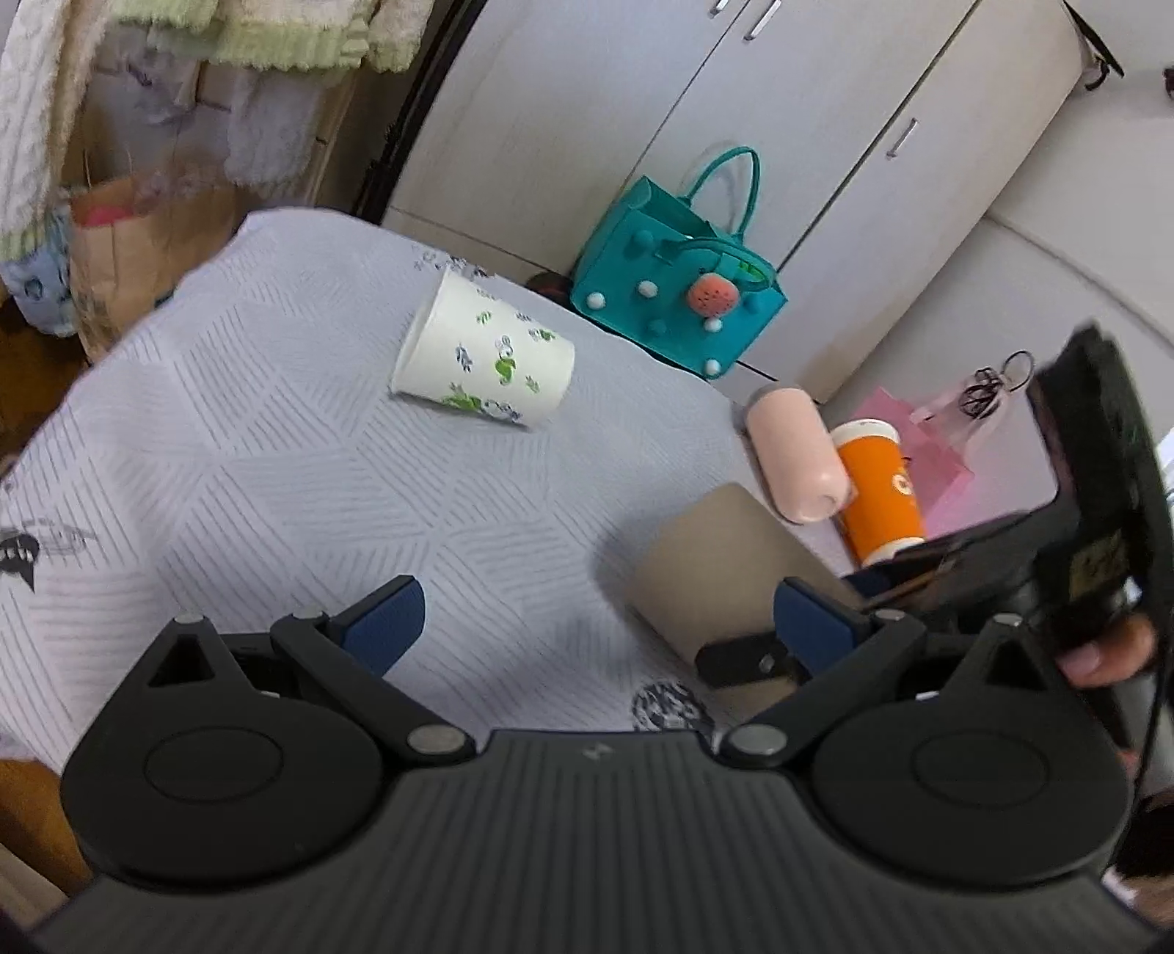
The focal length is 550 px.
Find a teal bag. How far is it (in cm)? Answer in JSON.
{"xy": [662, 276], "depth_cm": 77.6}
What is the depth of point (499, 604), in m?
0.22
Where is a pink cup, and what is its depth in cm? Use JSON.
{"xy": [805, 475], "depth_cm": 38.3}
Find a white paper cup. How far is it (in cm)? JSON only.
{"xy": [470, 352], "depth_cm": 25.0}
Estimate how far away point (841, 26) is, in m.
0.65
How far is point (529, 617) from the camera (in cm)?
22.4
